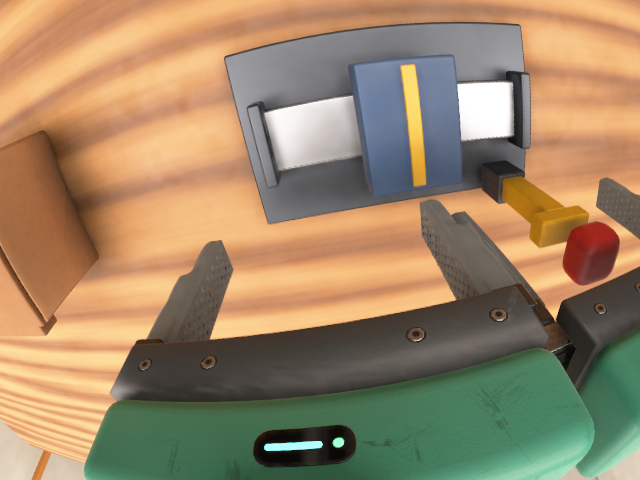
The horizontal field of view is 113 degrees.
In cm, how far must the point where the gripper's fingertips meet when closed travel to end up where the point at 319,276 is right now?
10.9

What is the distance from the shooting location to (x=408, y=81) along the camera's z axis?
5.82 inches

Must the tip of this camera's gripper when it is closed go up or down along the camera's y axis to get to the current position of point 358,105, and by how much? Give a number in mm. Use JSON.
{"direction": "up", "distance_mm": 69}

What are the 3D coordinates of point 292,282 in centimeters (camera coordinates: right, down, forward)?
(-2.3, 3.6, 27.2)

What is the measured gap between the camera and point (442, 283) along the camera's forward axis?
0.910 ft

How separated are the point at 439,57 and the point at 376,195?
85 mm

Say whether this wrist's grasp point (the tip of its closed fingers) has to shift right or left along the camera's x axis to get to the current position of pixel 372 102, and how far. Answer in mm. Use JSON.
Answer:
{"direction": "right", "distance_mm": 26}

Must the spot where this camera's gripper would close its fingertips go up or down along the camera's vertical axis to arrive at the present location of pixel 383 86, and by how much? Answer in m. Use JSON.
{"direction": "up", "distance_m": 0.077}

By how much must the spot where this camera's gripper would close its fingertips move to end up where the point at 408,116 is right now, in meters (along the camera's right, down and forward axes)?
(0.045, -0.063, -0.008)

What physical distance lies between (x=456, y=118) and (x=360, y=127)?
54 mm

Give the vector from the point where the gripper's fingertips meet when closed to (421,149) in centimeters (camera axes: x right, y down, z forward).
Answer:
(5.4, -4.8, 0.1)

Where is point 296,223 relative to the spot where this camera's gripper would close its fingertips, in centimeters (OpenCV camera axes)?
(-1.9, -1.1, 7.9)

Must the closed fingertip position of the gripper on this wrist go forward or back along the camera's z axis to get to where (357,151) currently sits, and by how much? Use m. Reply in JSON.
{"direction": "forward", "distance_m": 0.030}

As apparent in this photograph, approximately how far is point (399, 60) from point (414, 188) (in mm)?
72

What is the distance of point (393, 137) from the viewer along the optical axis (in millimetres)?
165

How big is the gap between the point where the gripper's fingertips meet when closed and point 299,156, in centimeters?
6.0

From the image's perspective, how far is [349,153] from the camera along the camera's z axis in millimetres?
195

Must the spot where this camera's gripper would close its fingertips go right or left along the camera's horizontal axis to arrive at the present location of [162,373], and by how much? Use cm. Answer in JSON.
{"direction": "left", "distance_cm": 4.2}

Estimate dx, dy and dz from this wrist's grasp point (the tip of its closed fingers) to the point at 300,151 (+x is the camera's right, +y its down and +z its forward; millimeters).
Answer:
(-13, -53, 29)

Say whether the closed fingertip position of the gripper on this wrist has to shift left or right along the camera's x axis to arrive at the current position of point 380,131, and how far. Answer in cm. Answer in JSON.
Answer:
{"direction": "right", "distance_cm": 3.1}
